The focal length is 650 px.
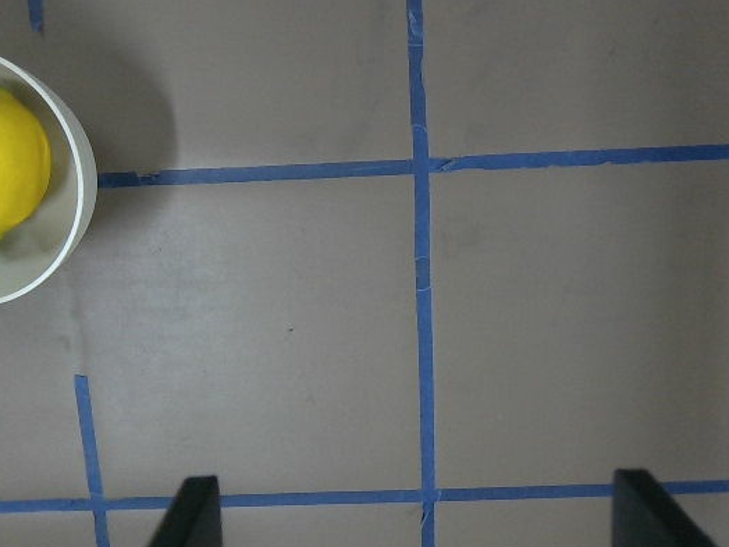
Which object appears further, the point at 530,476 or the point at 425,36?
the point at 530,476

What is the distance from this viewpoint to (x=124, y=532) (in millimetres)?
490

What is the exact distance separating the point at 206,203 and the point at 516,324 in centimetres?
22.7

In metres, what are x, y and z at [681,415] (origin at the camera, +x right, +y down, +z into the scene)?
(0.224, 0.100, 0.460)

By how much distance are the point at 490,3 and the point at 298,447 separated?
1.077 ft

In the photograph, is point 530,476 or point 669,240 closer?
point 669,240

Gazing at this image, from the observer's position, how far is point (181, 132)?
1.388 ft

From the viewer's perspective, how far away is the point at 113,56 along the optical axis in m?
0.413

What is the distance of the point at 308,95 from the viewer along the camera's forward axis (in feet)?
1.364

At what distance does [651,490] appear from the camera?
133mm

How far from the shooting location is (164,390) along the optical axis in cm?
46.4

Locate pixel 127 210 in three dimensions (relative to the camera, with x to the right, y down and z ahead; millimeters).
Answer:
(-160, -42, 435)

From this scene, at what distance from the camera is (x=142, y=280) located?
1.463 feet

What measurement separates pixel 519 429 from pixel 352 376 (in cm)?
12.5

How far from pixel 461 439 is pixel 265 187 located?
0.225m

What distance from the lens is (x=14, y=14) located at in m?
0.408

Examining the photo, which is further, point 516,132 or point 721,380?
point 721,380

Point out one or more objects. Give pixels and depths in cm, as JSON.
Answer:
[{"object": "bowl", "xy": [2, 284], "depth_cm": 39.3}]
